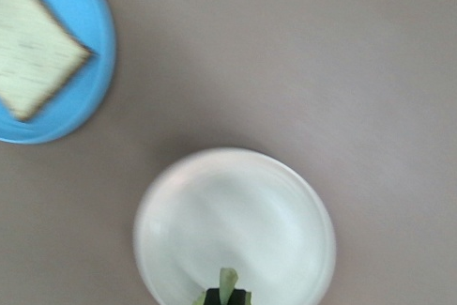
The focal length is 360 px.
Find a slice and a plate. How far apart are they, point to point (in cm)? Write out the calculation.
Slice: at (17, 46), depth ~ 35.3 cm
Plate: at (225, 206), depth ~ 37.6 cm
Gap across the image ~ 25.8 cm
Depth gap = 37.6 - 35.3 = 2.3 cm
Total distance = sqrt(gap across the image**2 + depth gap**2) = sqrt(25.8**2 + 2.3**2) = 25.9 cm
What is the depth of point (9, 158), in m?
0.397
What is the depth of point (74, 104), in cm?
36.4
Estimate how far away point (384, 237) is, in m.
0.375
